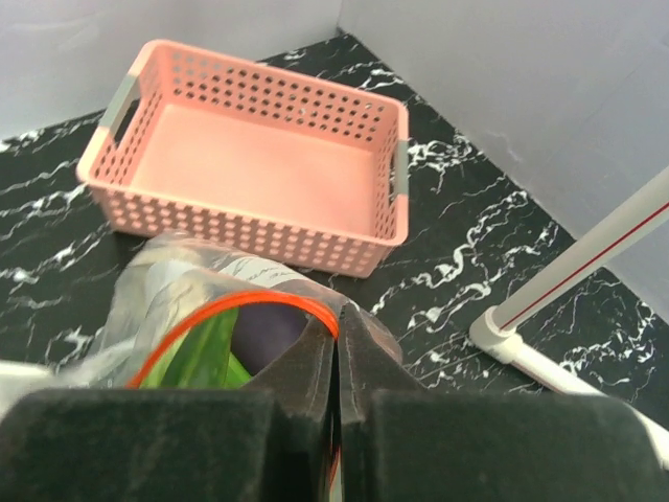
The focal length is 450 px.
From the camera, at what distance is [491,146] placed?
635mm

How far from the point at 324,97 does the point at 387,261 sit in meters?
0.21

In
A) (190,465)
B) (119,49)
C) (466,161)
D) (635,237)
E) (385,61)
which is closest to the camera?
(190,465)

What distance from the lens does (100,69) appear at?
1.765ft

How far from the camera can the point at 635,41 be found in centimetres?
45.6

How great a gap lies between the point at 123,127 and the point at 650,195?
508 millimetres

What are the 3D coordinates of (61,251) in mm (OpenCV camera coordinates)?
(-259, 0, 430)

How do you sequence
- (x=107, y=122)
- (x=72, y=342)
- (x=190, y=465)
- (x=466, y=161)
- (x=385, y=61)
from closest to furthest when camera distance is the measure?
(x=190, y=465) < (x=72, y=342) < (x=107, y=122) < (x=466, y=161) < (x=385, y=61)

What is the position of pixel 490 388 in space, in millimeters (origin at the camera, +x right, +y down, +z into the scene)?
(159, 139, 454)

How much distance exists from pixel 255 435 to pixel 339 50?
74.3 centimetres

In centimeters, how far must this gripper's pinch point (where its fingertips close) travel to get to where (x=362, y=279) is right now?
34.2

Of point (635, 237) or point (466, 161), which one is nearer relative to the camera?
point (635, 237)

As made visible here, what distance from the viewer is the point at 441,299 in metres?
0.50

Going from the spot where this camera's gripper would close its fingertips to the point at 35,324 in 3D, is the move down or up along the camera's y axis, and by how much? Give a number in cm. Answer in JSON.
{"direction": "down", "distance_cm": 4.4}

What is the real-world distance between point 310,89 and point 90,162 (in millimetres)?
254

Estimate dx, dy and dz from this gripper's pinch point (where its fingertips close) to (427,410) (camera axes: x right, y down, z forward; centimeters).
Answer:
(1.2, -0.7, -11.6)

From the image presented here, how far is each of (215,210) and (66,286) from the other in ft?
0.51

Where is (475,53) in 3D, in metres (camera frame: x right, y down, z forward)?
(0.185, -0.259, 0.593)

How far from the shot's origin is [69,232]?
0.44 meters

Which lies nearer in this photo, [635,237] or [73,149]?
[635,237]

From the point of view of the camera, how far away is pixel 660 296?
1.825ft

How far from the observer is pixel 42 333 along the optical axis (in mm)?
389

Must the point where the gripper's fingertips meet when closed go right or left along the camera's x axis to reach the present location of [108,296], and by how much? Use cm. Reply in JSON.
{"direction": "left", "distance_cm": 20.2}

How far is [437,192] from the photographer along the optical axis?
1.919 feet

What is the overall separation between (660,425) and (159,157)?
621 mm

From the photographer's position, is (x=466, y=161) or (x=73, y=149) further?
(x=466, y=161)

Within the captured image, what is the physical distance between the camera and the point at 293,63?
2.179 feet
